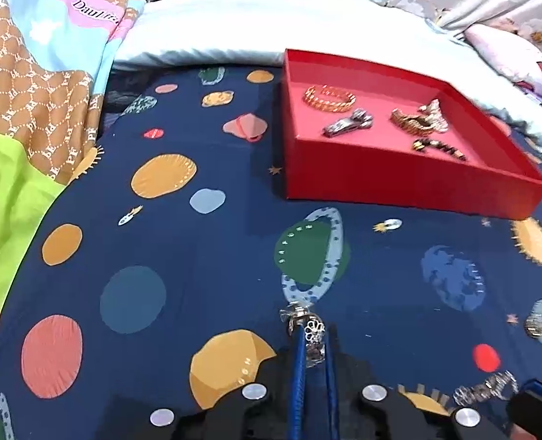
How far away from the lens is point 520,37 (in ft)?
2.378

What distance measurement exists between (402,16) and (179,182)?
1160 mm

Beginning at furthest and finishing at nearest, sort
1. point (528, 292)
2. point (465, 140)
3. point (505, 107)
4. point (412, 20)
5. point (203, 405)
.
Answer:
point (412, 20) → point (505, 107) → point (465, 140) → point (528, 292) → point (203, 405)

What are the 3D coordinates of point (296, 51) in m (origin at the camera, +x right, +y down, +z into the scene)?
(0.025, -0.216, 0.342)

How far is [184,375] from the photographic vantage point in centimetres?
12.6

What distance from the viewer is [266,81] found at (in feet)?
1.218

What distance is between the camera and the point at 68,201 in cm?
20.2

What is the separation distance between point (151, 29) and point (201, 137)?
1.187ft

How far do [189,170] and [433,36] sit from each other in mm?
1099

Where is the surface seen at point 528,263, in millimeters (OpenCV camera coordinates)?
(220, 31, 188)

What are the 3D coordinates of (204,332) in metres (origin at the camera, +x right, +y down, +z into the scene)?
(-0.035, 0.056, 0.142)

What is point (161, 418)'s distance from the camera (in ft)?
0.213

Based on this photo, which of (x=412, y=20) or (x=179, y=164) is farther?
(x=412, y=20)

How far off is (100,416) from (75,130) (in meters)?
0.296

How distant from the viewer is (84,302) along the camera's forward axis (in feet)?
0.480

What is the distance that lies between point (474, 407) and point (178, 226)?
21.1 cm

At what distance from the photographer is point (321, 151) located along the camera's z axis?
7.02 inches

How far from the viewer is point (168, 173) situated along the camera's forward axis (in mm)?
226

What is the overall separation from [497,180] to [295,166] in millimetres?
160

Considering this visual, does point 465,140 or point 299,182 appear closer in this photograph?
point 299,182

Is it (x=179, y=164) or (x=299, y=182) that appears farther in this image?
(x=179, y=164)

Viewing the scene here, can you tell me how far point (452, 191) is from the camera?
0.655 feet

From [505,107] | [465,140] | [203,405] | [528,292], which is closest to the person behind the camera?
[203,405]
